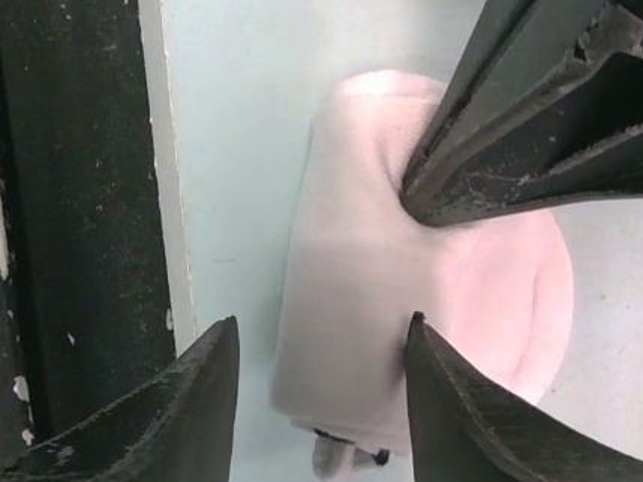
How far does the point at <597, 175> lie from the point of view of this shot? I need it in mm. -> Roughly 139 mm.
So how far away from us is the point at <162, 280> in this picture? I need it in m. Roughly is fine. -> That's 0.17 m.
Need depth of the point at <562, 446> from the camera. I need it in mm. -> That's 79 mm.
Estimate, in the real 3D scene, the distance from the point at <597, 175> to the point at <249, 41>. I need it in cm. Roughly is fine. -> approx 9 cm
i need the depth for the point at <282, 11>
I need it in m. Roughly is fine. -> The camera is 0.17 m from the point at <282, 11>.
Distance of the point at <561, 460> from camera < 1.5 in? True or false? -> false
